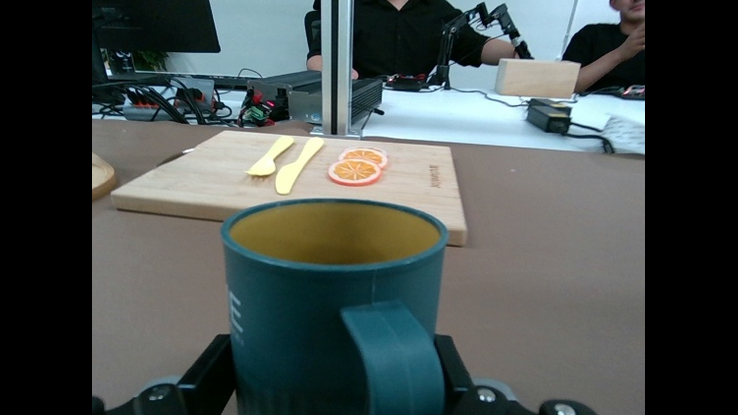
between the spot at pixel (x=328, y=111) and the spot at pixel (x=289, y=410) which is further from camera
spot at pixel (x=328, y=111)
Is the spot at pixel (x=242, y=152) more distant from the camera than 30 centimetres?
yes
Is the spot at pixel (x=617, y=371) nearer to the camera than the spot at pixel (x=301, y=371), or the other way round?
spot at pixel (x=301, y=371)
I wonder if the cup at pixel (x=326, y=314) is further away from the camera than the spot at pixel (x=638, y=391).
no
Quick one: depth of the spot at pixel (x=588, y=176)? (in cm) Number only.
49.5
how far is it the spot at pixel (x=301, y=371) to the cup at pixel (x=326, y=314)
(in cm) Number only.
1.9
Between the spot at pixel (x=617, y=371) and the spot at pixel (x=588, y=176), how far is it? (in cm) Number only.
34.6
